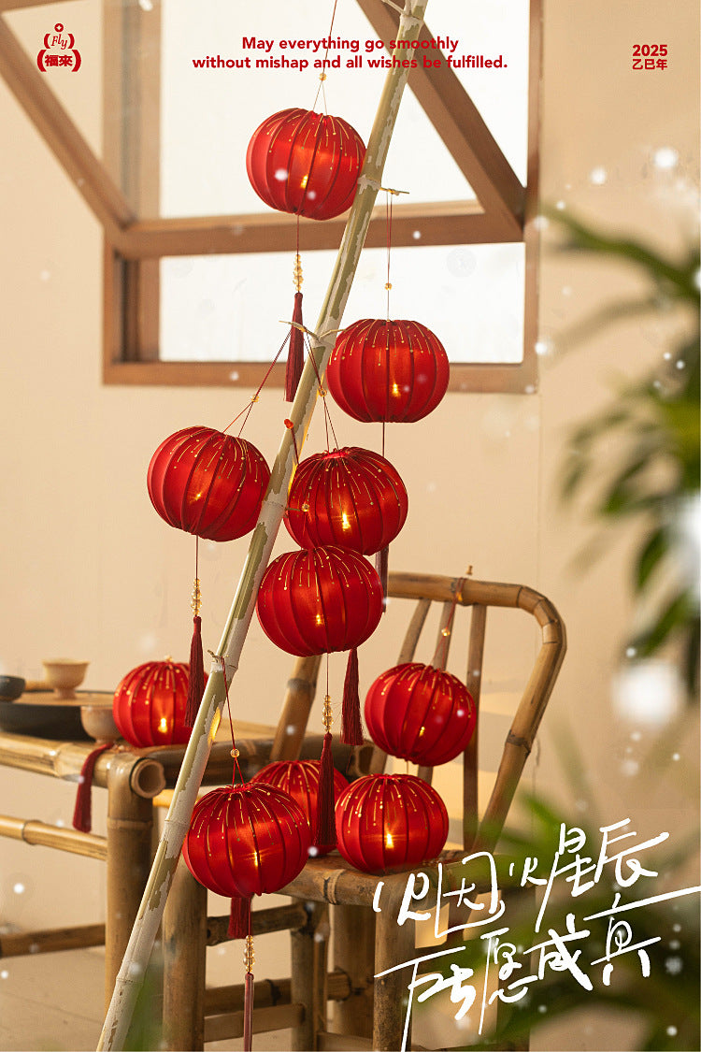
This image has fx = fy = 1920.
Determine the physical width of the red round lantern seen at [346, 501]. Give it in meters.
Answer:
0.16 m
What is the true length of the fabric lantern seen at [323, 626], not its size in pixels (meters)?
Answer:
0.37 m
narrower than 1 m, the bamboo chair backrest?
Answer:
yes
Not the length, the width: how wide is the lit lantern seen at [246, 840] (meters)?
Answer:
0.16 m
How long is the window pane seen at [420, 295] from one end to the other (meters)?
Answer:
0.70 m
